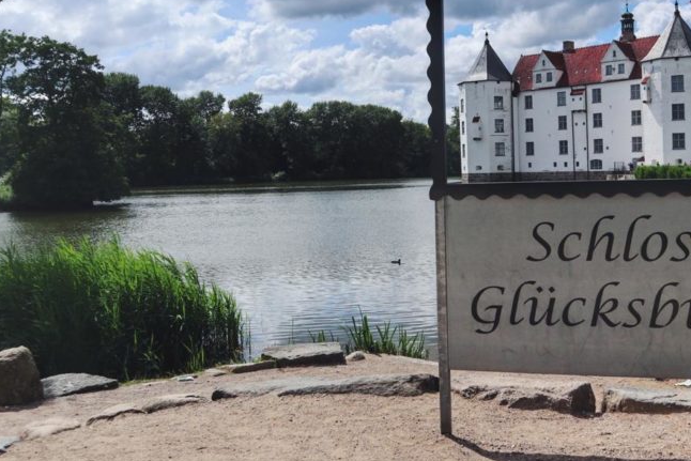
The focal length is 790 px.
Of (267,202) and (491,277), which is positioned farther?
(267,202)

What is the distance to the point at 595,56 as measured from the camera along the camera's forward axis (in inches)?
274

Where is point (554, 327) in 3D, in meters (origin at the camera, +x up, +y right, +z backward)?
(-0.55, 1.19, -4.44)

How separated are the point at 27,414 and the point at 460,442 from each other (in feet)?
11.7

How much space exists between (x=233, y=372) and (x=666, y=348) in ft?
14.9

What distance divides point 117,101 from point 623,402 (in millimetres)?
78942

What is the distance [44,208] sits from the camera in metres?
50.9

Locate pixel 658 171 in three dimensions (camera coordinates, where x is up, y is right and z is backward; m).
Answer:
(0.52, 2.82, -6.88)

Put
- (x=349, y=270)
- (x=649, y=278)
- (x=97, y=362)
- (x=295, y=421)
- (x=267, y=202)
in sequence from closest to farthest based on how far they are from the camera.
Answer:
1. (x=649, y=278)
2. (x=295, y=421)
3. (x=97, y=362)
4. (x=349, y=270)
5. (x=267, y=202)

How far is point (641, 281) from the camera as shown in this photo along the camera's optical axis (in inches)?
168

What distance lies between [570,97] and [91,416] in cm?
384

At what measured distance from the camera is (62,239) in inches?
425

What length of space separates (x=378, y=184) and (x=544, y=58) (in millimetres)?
67629

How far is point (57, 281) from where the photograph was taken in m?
9.41

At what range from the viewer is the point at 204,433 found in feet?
16.5

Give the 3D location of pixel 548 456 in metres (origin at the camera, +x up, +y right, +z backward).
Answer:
(-1.23, 1.10, -4.30)

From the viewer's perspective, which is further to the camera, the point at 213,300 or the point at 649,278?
the point at 213,300

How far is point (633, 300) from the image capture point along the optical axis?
4273 mm

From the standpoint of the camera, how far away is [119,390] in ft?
23.9

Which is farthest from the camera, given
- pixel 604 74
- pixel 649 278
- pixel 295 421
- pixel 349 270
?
pixel 349 270

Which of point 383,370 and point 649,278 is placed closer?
point 649,278

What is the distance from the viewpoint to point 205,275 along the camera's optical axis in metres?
20.0

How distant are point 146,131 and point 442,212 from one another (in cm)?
7975
